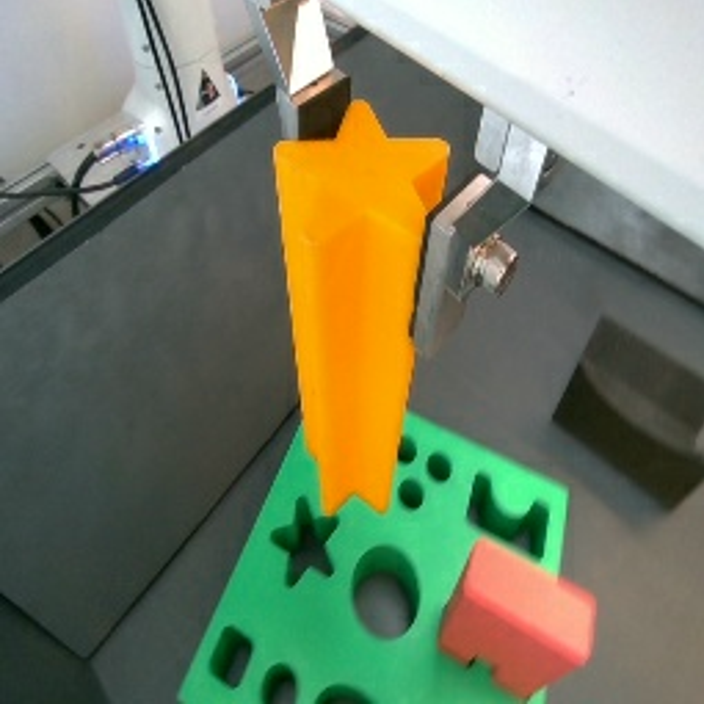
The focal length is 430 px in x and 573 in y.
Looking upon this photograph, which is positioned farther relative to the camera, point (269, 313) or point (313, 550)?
point (269, 313)

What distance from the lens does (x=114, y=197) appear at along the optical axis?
37.7cm

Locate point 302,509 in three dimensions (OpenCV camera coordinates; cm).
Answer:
(-4.3, 10.3, 37.6)

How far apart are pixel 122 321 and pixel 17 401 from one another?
8.7 cm

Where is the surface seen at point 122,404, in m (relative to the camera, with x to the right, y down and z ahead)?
(-0.196, 0.034, 0.365)

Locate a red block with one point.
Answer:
[517,614]

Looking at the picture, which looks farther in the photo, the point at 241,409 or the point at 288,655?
the point at 241,409

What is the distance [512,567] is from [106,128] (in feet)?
2.576

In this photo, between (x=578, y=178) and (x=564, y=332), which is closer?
(x=564, y=332)

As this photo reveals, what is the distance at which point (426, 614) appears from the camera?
0.320 meters

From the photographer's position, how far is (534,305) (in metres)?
0.531

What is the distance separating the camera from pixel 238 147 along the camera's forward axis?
425mm

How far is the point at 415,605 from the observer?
345 millimetres

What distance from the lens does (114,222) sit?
0.365 m

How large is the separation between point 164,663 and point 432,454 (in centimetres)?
26.0

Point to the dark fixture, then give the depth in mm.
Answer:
[650, 409], 451 mm

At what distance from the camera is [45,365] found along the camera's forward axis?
334mm

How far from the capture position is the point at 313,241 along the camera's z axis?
0.121 m

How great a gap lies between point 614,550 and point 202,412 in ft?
1.272
